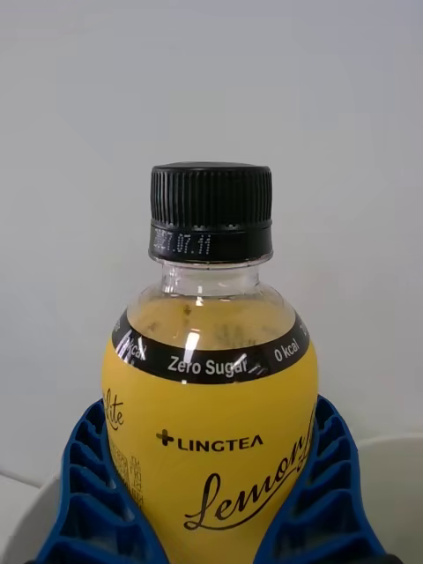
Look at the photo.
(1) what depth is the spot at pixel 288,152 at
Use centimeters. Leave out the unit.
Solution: 28.5
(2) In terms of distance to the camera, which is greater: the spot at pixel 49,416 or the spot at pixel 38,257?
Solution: spot at pixel 49,416
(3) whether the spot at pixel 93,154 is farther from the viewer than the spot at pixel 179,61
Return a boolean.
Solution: True
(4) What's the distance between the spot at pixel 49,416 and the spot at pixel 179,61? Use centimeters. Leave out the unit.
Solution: 49.8
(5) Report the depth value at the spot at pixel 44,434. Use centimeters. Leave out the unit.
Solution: 54.2
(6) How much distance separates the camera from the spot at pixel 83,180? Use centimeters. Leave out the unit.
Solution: 35.3
